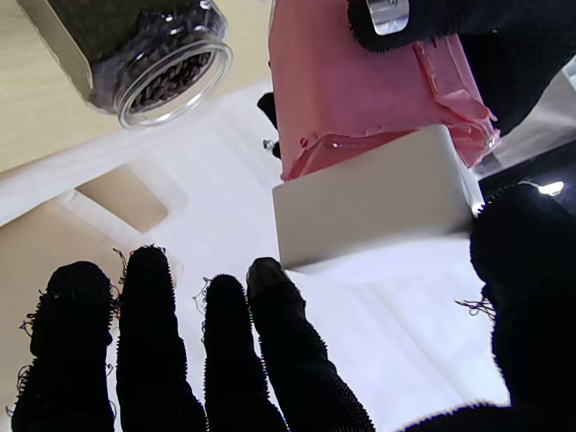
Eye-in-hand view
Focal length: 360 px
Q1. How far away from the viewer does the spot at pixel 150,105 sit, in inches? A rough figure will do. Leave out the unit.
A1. 10

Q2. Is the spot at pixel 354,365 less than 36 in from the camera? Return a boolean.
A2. True

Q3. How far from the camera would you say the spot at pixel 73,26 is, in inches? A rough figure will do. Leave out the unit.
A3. 8

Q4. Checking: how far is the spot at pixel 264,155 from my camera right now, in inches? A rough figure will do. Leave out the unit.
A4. 30

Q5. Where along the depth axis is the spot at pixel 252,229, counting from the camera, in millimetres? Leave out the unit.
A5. 652

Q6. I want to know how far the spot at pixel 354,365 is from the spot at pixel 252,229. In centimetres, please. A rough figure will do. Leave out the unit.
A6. 31

